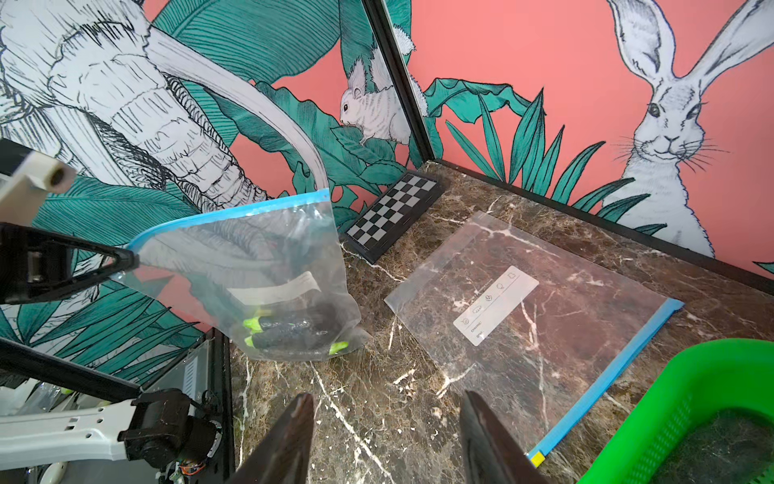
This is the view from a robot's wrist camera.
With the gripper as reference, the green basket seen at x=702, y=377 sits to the right.
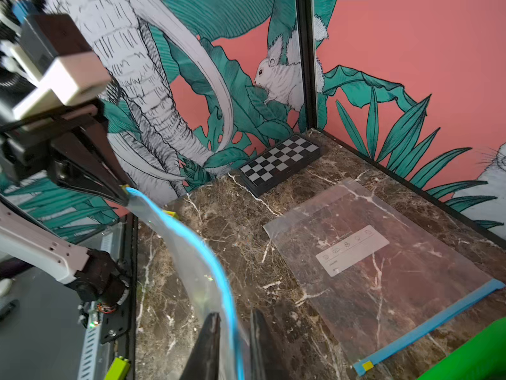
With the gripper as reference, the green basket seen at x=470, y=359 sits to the right.
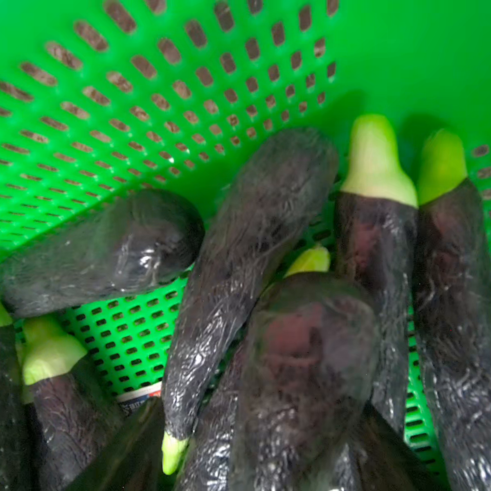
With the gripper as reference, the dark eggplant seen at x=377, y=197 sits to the right.
